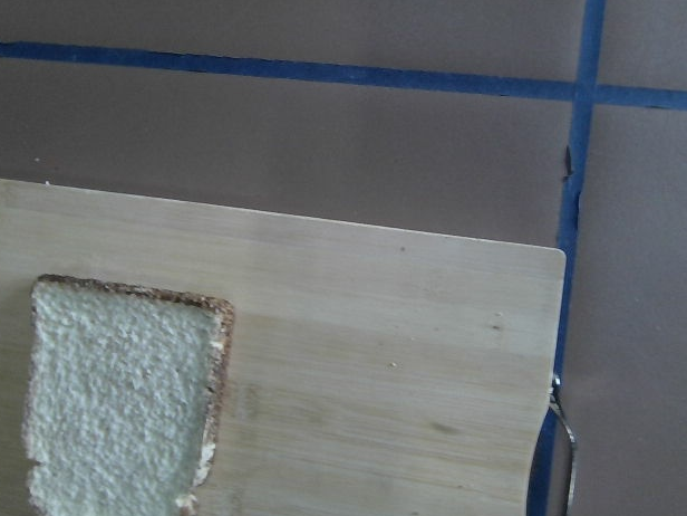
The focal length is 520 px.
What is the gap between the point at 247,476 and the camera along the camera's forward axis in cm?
28.4

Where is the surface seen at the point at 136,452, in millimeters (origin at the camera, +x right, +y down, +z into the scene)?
(-113, 106, 282)

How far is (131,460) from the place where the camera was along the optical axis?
0.282m

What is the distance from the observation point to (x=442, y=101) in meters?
0.281

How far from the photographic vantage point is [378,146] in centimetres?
28.5

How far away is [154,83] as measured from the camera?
0.977 feet

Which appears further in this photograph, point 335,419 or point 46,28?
point 46,28

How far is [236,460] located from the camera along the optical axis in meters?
0.284

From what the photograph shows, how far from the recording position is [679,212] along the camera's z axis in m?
0.270

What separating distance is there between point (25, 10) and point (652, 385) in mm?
416

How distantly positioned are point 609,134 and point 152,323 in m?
0.264

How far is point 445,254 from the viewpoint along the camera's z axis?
27.3 centimetres

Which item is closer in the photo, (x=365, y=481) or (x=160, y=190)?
(x=365, y=481)

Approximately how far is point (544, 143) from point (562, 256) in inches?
2.41

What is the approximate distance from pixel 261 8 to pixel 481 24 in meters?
0.123

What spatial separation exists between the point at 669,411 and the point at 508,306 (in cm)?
10.3

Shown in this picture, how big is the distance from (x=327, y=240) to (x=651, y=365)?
184 millimetres

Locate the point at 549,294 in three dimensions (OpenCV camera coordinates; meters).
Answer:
(0.107, 0.019, 0.268)

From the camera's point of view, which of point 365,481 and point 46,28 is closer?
point 365,481

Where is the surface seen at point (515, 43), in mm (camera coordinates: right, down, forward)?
(93, -116, 277)

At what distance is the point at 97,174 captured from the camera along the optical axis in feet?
0.992
